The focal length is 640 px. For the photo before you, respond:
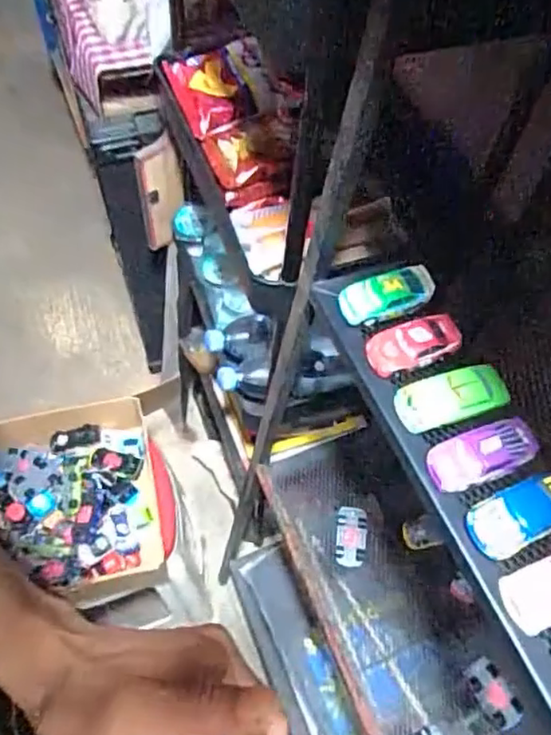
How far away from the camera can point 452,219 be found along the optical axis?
0.658 metres

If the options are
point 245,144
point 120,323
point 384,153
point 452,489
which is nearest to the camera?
point 452,489

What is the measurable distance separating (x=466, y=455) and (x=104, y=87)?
31.62 inches

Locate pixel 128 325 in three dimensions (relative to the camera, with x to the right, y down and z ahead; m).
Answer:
(-0.409, -0.119, 1.784)

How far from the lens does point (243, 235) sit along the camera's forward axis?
68.5 centimetres

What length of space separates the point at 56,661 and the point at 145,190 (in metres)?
0.857

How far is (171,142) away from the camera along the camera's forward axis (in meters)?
0.970

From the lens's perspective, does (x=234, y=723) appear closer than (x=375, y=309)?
Yes

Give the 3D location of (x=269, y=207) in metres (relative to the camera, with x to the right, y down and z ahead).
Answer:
(-0.007, -0.189, 0.750)

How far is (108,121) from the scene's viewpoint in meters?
0.994

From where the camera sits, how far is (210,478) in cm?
153.7

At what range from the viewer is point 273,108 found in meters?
0.765

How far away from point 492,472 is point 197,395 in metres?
1.182

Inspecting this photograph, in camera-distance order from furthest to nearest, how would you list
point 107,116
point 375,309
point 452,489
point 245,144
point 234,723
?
point 107,116
point 245,144
point 375,309
point 452,489
point 234,723

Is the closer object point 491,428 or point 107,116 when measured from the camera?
point 491,428

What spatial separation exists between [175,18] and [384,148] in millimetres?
358

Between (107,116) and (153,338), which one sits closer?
(107,116)

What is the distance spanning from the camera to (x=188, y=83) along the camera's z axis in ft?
2.530

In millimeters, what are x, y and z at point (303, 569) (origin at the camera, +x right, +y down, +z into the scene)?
(35, 252, 803)

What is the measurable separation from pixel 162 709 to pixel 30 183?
2.097 m

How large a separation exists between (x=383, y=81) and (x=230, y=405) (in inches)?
30.83

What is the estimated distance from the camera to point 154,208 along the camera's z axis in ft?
3.396

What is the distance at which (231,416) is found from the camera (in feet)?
4.039
